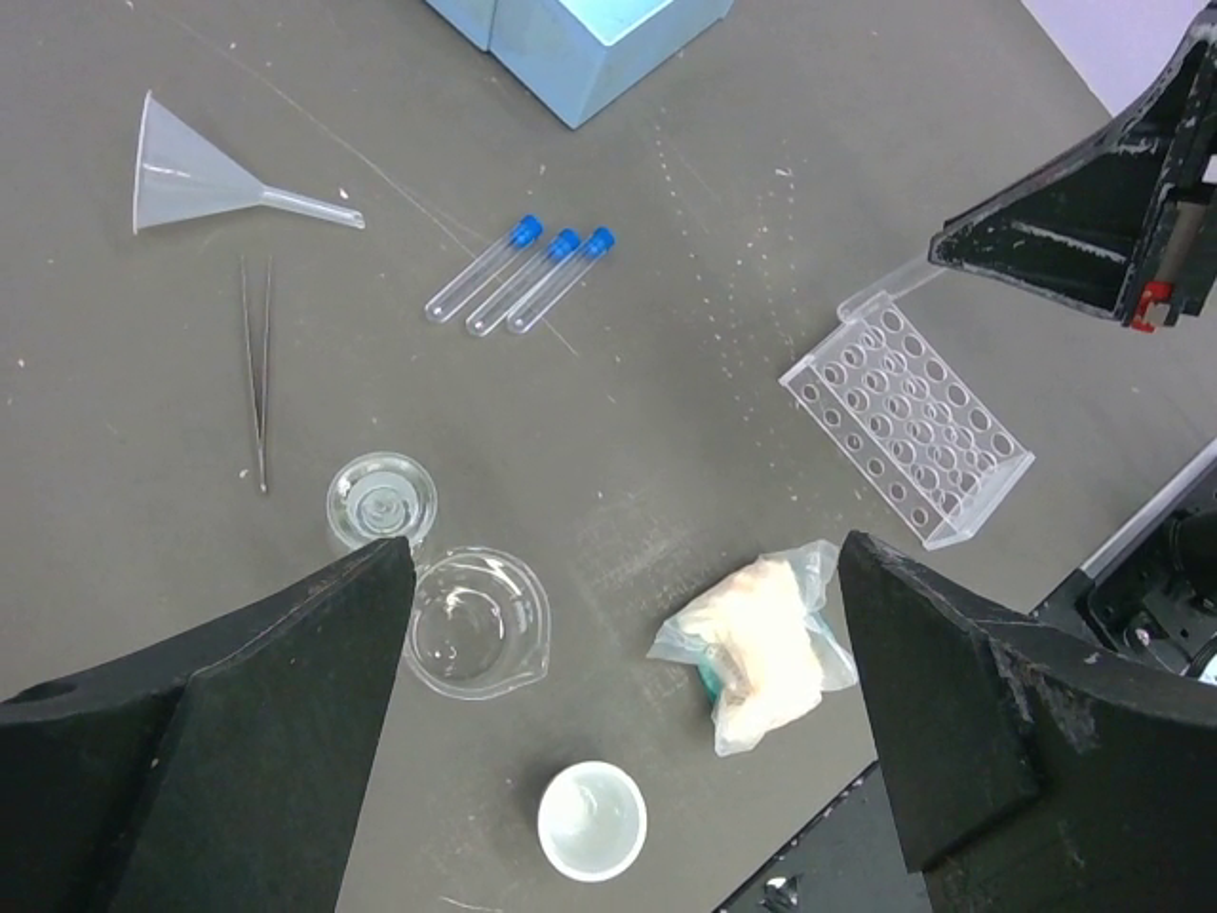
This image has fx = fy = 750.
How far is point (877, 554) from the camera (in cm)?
12.8
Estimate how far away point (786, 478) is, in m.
0.418
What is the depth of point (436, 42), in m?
0.441
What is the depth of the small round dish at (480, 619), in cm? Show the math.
True size ~ 6.9 cm
Edge pixels: (476, 548), (476, 699)
Apparent size = 699 - 548 = 151 px
Distance from the camera = focal length * true size / apparent size = 750 * 6.9 / 151 = 34.3 cm
